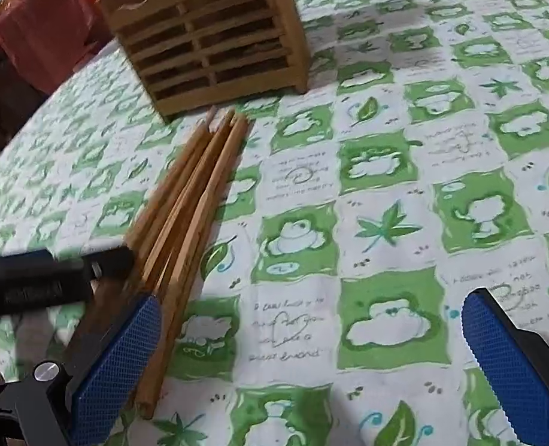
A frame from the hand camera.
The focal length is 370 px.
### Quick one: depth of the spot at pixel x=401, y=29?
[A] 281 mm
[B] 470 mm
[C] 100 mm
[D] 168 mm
A

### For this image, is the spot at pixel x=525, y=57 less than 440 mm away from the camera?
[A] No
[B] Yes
B

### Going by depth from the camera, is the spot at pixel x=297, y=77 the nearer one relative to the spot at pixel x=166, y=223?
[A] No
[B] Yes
A

